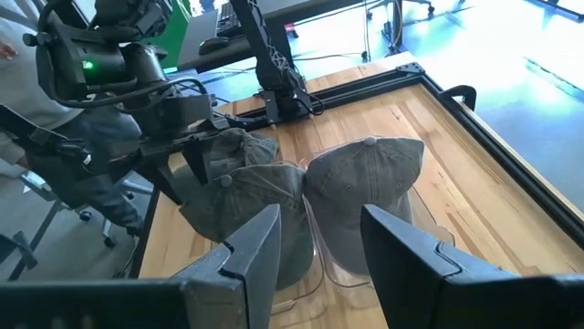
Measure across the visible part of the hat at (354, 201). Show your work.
Physical span: about 16.4 cm
Edges: (306, 194), (409, 210)
Span in the image = sqrt((409 - 306)^2 + (210 - 194)^2) = 104 px
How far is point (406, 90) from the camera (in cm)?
80.4
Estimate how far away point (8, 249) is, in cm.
201.6
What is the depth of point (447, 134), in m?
0.651
